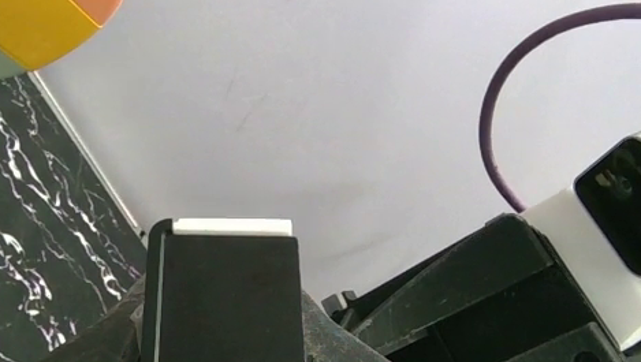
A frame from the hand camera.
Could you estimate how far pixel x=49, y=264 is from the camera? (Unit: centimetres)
Approximately 55.9 centimetres.
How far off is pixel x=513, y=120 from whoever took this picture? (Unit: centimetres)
Approximately 78.5 centimetres.
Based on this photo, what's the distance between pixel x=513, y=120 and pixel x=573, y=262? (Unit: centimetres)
Approximately 58.7 centimetres.
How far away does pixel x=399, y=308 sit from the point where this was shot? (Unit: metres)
Approximately 0.211 metres.
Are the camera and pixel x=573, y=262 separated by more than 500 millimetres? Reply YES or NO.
NO.
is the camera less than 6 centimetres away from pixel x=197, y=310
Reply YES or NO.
NO.
